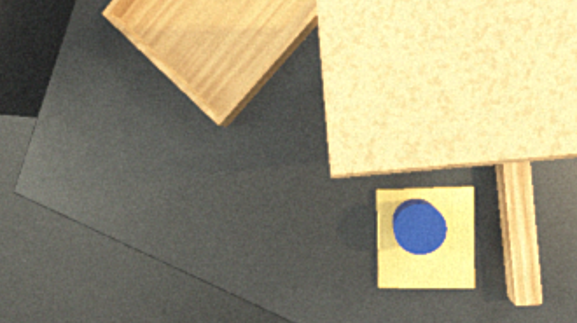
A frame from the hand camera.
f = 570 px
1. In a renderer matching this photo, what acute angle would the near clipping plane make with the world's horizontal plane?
About 9 deg
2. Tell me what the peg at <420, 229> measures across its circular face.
About 29 millimetres
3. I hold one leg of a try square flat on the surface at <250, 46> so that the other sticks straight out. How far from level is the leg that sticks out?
About 90 deg
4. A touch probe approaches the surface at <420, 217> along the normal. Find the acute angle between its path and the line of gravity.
About 0 deg
